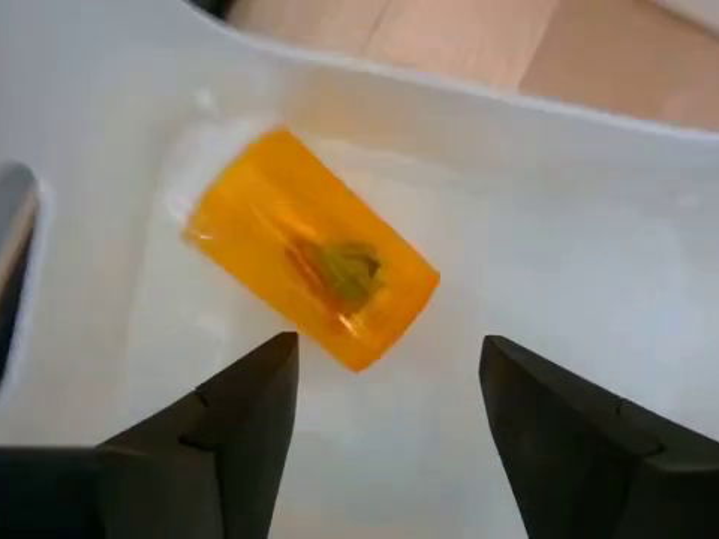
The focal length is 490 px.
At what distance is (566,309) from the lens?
16.2 cm

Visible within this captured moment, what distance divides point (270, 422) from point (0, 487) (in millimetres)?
48

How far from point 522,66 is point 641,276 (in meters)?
0.081

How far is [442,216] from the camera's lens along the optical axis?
6.40 inches

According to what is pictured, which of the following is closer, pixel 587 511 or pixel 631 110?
pixel 587 511

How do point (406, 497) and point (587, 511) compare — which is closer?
point (587, 511)

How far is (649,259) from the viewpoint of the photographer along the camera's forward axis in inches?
6.43

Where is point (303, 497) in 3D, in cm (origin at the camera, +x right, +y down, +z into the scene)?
(-1.9, 7.7, 16.2)

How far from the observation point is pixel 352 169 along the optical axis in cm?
16.1

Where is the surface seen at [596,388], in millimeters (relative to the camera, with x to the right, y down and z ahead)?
(38, 19, 77)

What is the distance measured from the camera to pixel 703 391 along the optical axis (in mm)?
163

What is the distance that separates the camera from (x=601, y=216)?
16.3 centimetres

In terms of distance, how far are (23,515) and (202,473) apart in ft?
0.069

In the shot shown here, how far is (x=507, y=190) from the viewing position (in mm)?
163

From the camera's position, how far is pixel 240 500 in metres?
0.067

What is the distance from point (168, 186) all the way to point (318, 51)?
67mm

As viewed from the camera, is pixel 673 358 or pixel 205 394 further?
pixel 673 358

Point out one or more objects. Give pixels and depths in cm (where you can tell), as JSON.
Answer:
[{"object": "orange bottle", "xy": [310, 270]}, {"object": "bin", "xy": [644, 255], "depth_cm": 16.3}]
